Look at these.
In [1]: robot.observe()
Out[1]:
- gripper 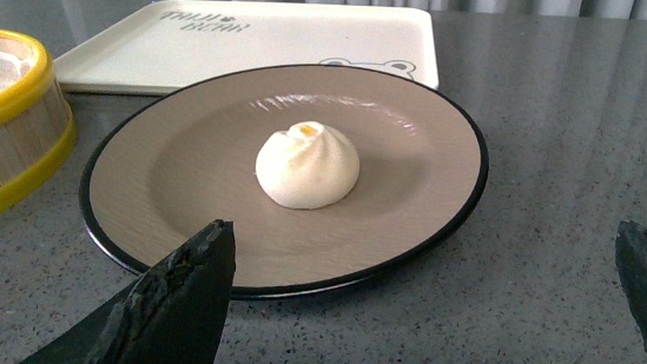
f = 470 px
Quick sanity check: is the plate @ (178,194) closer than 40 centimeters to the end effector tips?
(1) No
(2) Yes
(2)
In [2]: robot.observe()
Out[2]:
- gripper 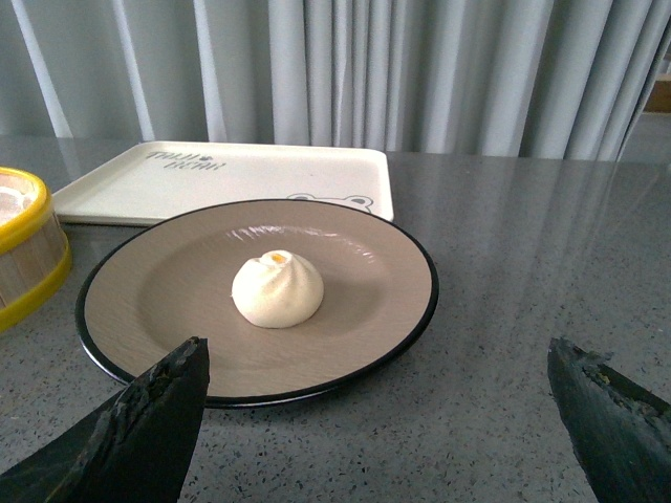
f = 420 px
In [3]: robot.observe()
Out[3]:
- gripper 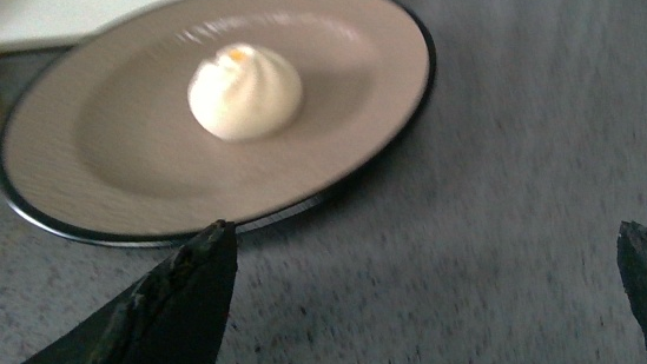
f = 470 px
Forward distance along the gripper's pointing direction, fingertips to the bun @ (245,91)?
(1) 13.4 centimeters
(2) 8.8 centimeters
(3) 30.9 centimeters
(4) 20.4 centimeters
(1)
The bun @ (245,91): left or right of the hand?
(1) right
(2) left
(2)
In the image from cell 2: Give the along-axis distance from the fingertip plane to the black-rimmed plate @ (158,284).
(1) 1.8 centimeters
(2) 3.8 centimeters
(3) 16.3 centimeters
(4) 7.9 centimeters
(3)
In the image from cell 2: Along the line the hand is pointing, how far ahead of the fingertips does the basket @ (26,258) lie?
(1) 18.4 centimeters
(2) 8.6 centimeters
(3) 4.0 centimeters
(1)
